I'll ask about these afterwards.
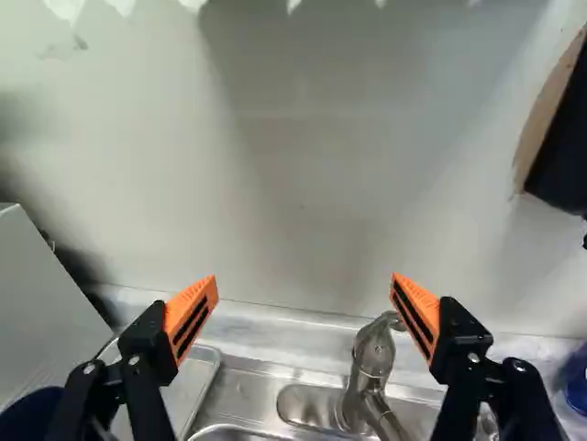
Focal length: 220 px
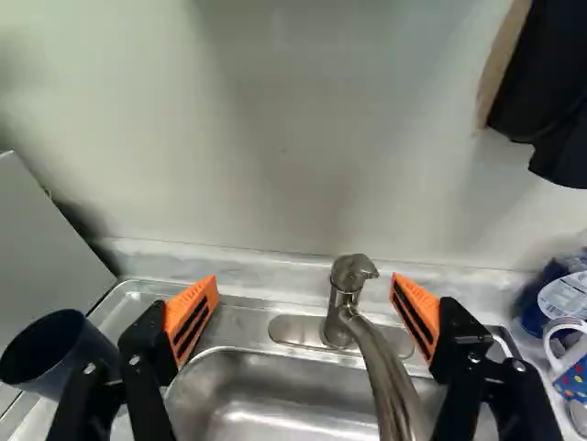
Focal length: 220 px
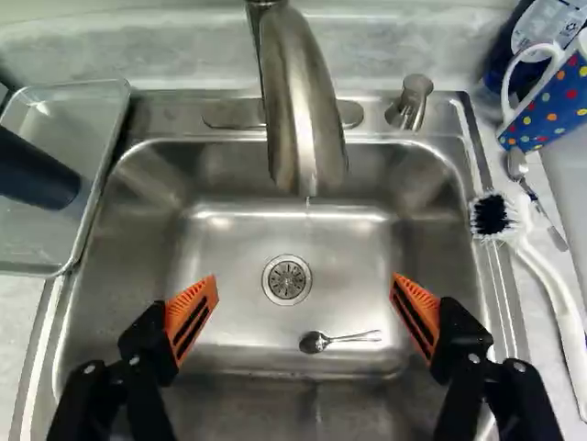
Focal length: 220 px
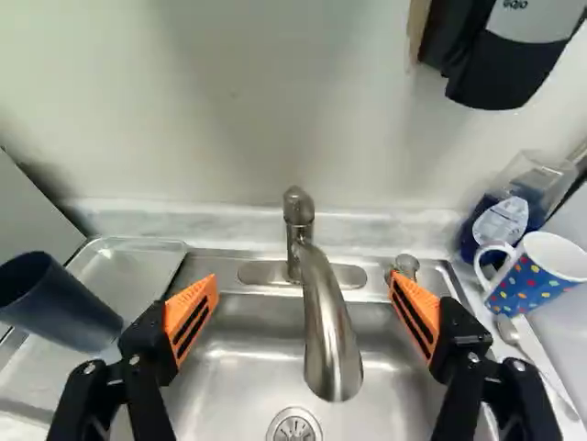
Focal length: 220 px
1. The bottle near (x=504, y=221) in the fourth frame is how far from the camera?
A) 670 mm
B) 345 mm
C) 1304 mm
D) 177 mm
B
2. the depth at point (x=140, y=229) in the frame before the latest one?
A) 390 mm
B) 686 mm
A
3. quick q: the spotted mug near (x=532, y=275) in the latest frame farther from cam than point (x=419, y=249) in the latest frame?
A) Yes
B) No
B
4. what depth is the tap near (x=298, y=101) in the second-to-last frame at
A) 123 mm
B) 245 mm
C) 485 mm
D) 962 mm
A
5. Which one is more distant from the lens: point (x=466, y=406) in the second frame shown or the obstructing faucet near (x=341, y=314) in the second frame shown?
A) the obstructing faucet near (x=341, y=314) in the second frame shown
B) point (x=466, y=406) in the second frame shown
A
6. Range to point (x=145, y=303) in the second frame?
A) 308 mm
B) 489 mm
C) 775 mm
B
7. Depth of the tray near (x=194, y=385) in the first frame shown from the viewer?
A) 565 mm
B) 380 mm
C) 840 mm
B
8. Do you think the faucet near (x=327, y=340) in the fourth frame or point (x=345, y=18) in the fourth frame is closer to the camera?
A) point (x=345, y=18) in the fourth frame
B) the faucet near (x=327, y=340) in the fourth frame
B
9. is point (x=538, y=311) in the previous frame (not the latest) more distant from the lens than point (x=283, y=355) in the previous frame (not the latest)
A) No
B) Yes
A
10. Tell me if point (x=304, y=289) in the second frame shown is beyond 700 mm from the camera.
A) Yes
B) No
B
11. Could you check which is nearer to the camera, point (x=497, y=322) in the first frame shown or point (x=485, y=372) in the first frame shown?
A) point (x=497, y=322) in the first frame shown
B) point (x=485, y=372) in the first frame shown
B
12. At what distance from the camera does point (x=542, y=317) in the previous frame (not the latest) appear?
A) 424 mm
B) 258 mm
B
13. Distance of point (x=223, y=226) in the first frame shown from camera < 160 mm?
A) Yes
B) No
B
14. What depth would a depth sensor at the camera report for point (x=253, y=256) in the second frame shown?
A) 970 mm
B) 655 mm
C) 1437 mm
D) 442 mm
D
